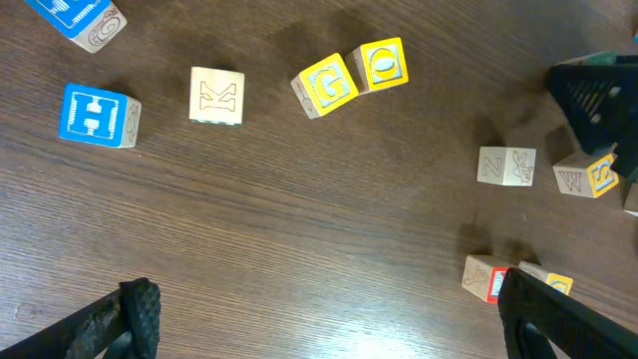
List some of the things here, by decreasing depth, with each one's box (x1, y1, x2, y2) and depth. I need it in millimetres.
wooden letter block: [518, 261, 573, 295]; 280 mm
wooden letter block: [462, 255, 513, 303]; 266 mm
wooden letter block: [478, 147, 536, 186]; 252 mm
wooden letter block: [346, 38, 409, 95]; 214 mm
wooden letter block: [291, 54, 359, 119]; 206 mm
wooden letter block: [189, 67, 245, 125]; 190 mm
wooden letter block: [60, 84, 142, 148]; 175 mm
wooden letter block: [26, 0, 127, 53]; 170 mm

